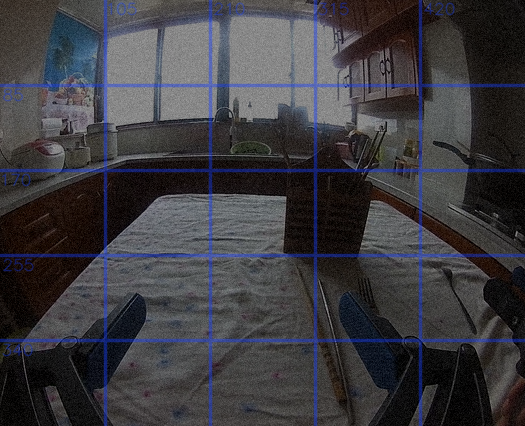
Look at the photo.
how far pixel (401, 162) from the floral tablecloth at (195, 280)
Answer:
1.36 metres
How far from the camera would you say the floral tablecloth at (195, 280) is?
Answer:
0.31 metres
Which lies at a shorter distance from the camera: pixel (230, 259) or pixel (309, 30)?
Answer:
pixel (230, 259)
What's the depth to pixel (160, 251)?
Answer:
0.38 metres
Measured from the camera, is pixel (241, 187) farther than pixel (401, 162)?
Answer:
yes
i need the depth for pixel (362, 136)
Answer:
1.59 metres
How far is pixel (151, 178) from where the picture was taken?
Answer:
1.50 metres
